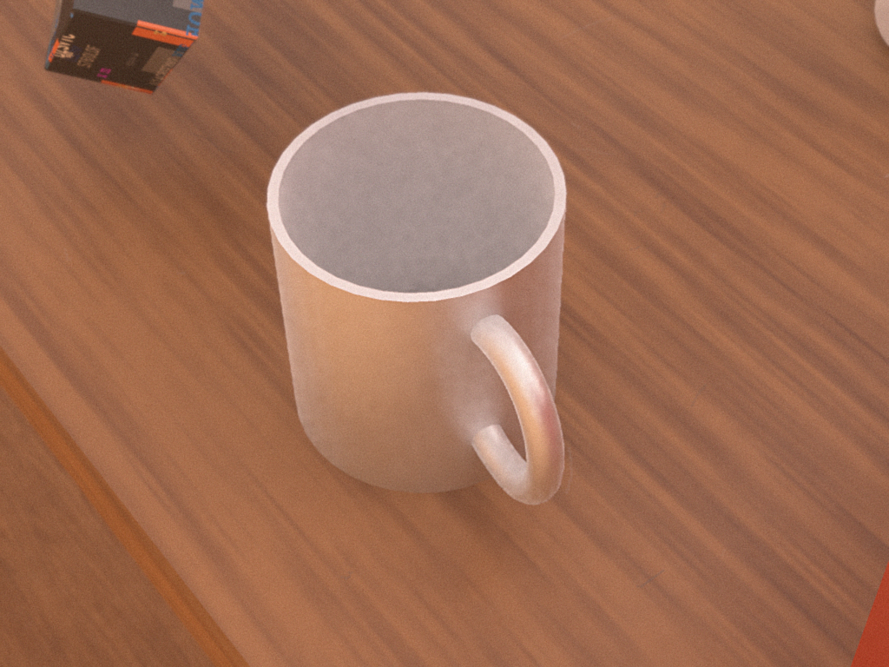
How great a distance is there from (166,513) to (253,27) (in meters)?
0.226

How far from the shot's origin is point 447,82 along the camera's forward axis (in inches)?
22.93

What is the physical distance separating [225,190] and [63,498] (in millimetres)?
813

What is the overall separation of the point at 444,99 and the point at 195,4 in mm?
94

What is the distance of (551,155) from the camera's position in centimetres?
43.2

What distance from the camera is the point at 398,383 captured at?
1.390 feet

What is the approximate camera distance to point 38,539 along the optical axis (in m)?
1.274

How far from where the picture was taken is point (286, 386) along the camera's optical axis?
489 mm

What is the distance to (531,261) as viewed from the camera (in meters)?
0.406

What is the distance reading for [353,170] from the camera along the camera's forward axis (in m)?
0.462

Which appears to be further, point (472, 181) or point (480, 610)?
point (472, 181)

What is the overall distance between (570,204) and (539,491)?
0.154m

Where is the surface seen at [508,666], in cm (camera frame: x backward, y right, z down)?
(-42.4, 1.7, 9.0)

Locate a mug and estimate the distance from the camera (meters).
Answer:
(433, 353), 0.414 meters

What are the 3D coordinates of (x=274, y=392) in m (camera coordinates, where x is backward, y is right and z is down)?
(-0.488, -0.053, 0.018)

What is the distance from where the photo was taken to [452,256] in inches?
19.55

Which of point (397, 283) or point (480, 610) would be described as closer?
point (480, 610)

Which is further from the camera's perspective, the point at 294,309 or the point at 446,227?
the point at 446,227
